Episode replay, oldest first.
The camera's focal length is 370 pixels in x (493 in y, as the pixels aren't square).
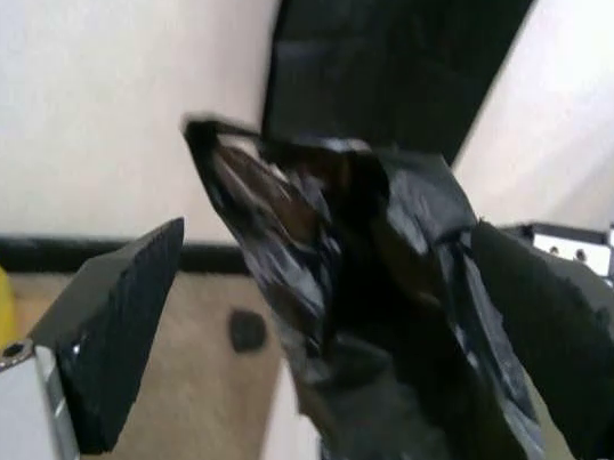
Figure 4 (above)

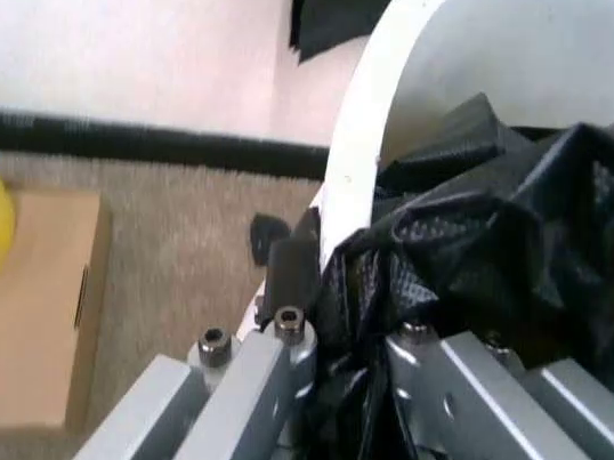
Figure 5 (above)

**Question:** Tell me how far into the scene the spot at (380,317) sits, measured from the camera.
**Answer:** 3.8 inches.

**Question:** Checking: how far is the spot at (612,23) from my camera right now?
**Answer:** 6.0 inches.

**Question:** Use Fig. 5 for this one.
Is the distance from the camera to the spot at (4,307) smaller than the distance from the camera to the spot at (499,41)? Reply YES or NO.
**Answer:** NO.

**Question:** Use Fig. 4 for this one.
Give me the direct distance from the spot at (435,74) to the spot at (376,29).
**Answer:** 3.5 inches.

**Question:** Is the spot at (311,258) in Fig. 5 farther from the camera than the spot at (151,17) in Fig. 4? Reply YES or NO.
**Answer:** NO.

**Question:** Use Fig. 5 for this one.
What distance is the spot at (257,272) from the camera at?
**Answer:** 18.9 inches.

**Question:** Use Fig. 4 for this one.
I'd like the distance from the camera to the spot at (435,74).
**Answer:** 18.4 inches.

